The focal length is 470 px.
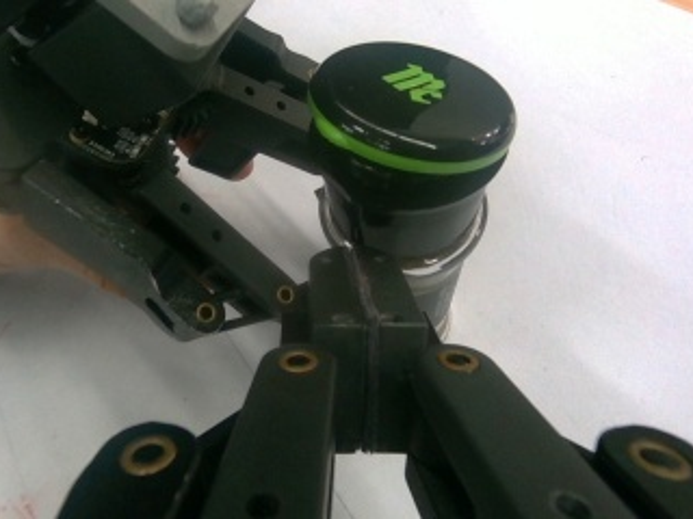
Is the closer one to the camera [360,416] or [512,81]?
[360,416]

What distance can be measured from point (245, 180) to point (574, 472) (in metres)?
0.20

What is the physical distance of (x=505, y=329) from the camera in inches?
7.21

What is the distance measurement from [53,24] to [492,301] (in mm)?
166

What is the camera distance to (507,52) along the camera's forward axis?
26.1 cm

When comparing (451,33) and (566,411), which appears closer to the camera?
(566,411)

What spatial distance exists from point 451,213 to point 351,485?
0.351 feet

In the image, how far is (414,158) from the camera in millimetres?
82

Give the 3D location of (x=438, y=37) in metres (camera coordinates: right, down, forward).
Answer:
(0.052, -0.126, 0.272)

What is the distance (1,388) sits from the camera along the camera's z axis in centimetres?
18.0

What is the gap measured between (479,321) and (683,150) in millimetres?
127

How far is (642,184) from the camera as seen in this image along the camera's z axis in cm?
21.3

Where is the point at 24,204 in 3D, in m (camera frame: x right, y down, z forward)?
(-0.070, -0.012, 0.096)

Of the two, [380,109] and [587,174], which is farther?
[587,174]

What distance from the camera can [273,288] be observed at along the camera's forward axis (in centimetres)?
12.0

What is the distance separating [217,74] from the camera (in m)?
0.13

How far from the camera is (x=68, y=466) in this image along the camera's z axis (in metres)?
0.16

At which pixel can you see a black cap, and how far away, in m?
(410,107), 0.086 m
